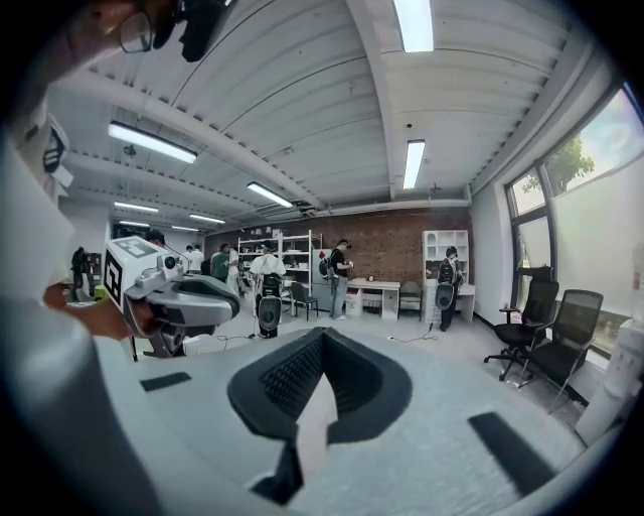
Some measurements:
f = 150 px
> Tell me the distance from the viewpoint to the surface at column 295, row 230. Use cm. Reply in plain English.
The surface at column 295, row 230 appears at a camera distance of 499.2 centimetres.
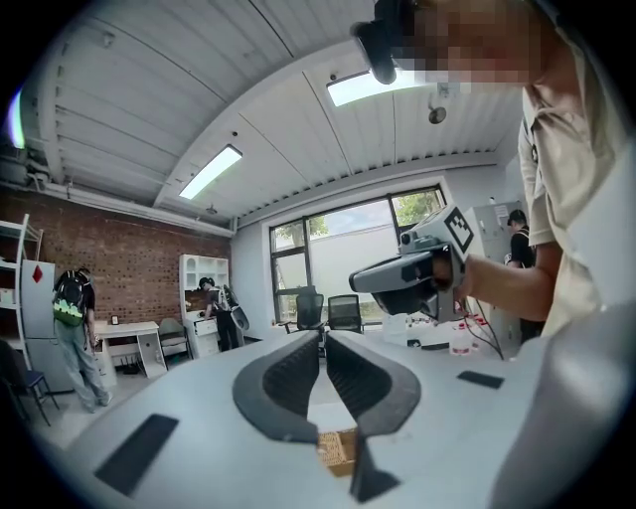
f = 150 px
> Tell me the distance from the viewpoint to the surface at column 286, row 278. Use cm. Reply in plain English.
The surface at column 286, row 278 appears at a camera distance of 324.7 centimetres.
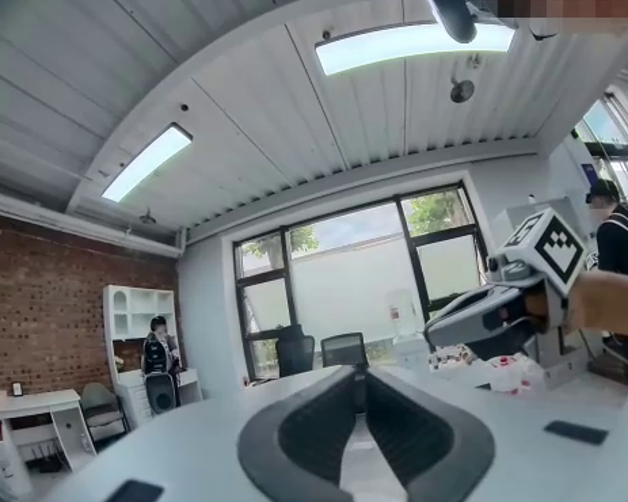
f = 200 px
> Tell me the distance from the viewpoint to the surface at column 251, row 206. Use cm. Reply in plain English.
The surface at column 251, row 206 appears at a camera distance of 298.7 centimetres.
